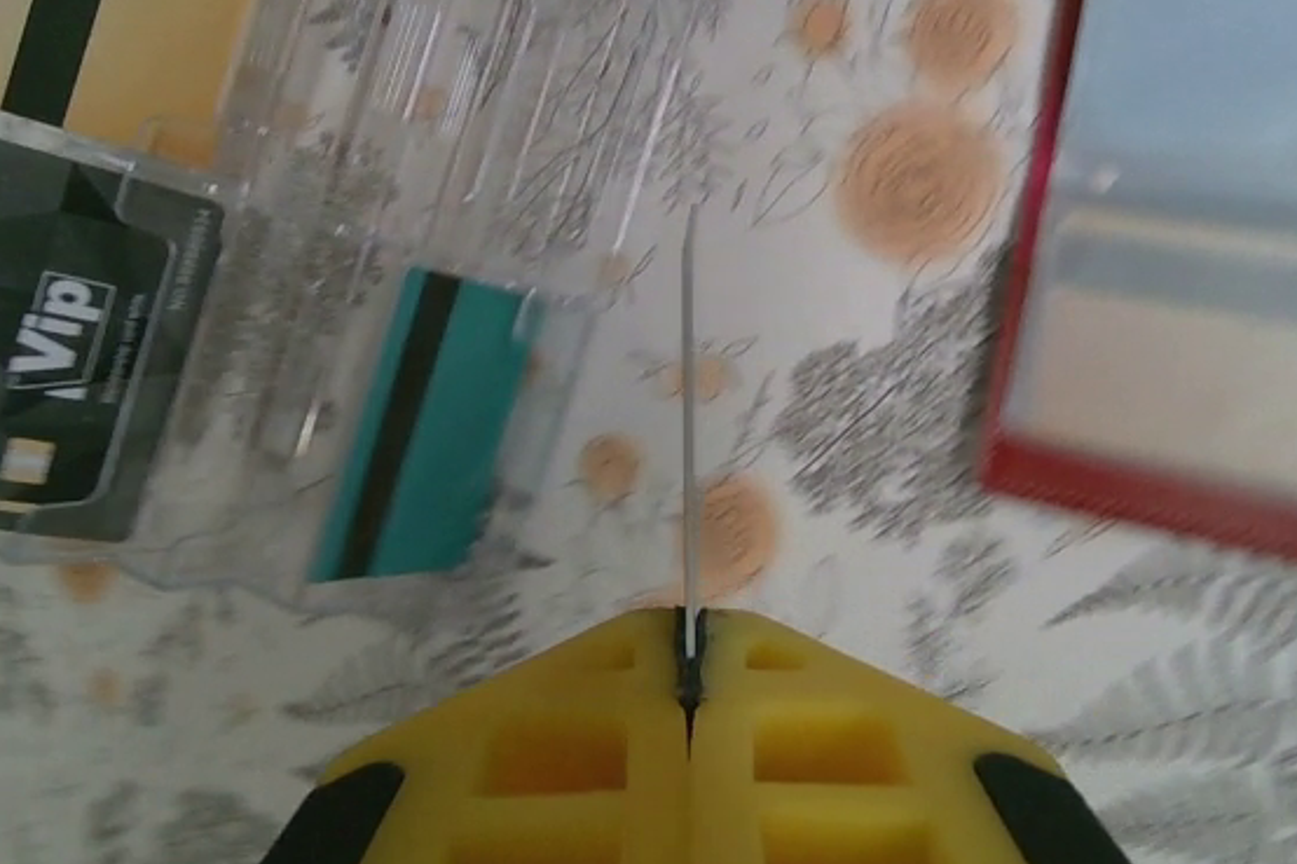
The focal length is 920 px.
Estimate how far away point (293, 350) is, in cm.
26.2
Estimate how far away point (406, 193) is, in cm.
30.0
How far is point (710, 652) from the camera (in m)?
0.080
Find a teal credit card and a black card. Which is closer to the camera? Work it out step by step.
Teal credit card: at (415, 497), depth: about 25.2 cm
Black card: at (71, 270), depth: about 21.9 cm
Depths: 21.9 < 25.2
Closer: black card
